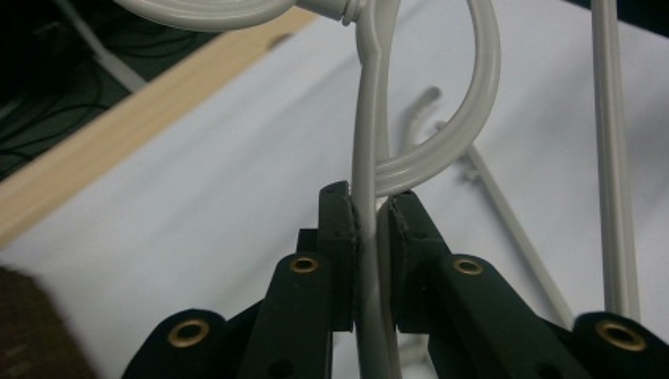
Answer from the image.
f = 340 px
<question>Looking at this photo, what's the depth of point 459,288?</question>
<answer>0.064 meters</answer>
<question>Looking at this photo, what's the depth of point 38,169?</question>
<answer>0.370 meters</answer>
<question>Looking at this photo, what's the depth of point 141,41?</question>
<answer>1.530 meters</answer>
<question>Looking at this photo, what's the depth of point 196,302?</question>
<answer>0.267 meters</answer>
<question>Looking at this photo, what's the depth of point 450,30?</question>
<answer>0.398 meters</answer>
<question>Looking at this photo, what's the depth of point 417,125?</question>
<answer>0.336 meters</answer>
